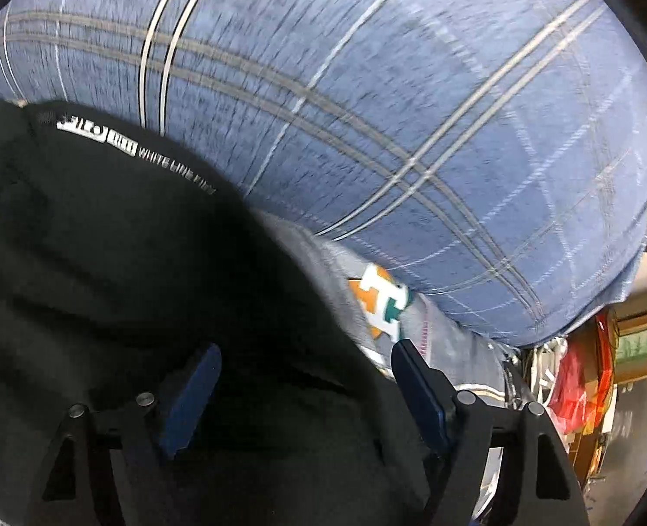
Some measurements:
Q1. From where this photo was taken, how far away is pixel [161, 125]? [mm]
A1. 121 millimeters

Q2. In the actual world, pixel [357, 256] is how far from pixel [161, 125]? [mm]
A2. 184 millimeters

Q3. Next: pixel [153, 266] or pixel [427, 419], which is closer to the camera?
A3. Pixel [427, 419]

